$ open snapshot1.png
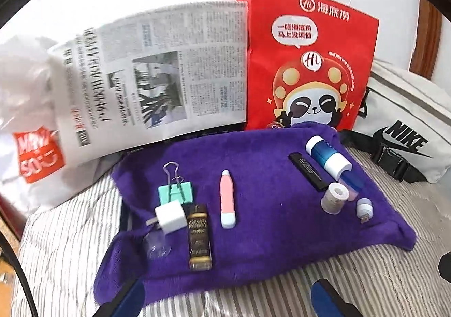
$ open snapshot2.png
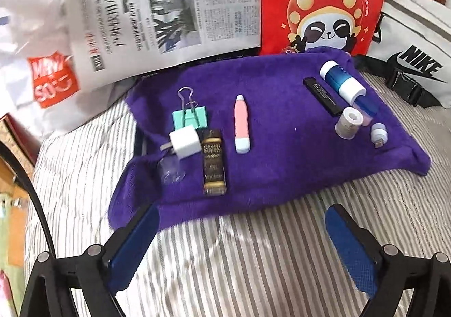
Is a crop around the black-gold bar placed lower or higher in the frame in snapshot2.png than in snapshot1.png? Higher
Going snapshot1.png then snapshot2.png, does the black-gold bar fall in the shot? No
